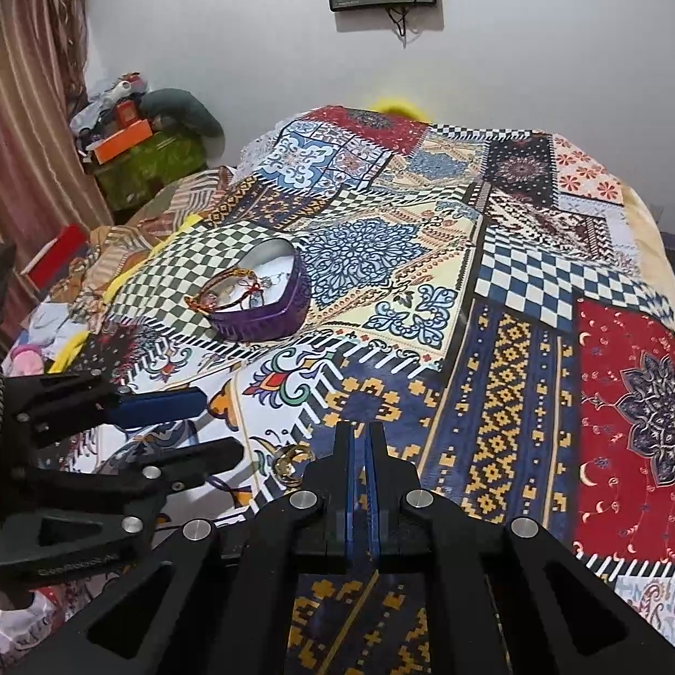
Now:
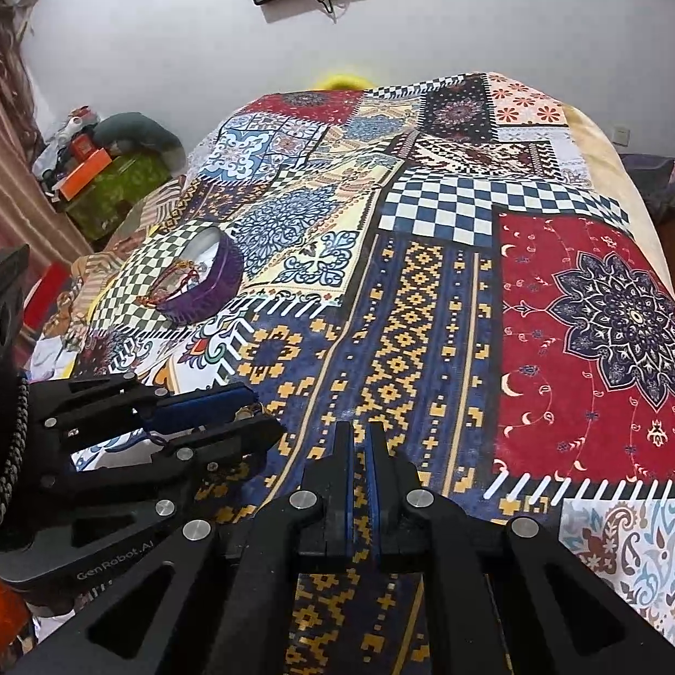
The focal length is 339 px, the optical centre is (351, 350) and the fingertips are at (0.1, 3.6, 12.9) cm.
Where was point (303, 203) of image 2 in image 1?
[382, 238]
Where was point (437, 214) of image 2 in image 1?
[527, 288]
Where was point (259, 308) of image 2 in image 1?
[349, 353]
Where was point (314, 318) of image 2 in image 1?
[412, 378]
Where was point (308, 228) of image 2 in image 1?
[392, 270]
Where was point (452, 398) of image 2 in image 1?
[541, 482]
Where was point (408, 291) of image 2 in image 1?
[500, 365]
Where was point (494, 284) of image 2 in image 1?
[573, 372]
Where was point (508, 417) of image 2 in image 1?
[586, 504]
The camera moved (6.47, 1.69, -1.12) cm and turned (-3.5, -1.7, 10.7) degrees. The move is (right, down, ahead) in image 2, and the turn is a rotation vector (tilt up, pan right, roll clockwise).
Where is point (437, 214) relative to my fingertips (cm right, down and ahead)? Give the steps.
In image 1: (527, 288)
Lens distortion: too large to triangulate
Depth ≈ 23.5 cm
Right of the camera ≈ 6.5 cm
Down from the camera ≈ -10.3 cm
From the fingertips = (right, down, depth) - fingertips = (6.5, -10.3, 23.5) - (0.1, 3.6, 12.9) = (6.4, -13.9, 10.6) cm
Between the fingers? no
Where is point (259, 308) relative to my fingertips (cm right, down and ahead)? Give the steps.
In image 1: (349, 353)
Lens distortion: small
Without the rotation = (349, 353) rotated by (3.5, 1.7, -10.7) degrees = (358, 332)
Parallax in x = 358 - 259 = 99 px
Pixels from centre = 358 - 351 = 7 px
Depth = (focal length * move right - pixels from centre * move ahead) / parallax = (339 * 6.47 - 7 * (-1.12)) / 99 = (2193.33 - (-7.84)) / 99 = 2201.17 / 99 = 22.2 cm
Right of the camera ≈ -6.3 cm
Down from the camera ≈ -2.8 cm
From the fingertips = (right, down, depth) - fingertips = (-6.3, -2.8, 22.2) - (0.1, 3.6, 12.9) = (-6.4, -6.4, 9.3) cm
Between the fingers? no
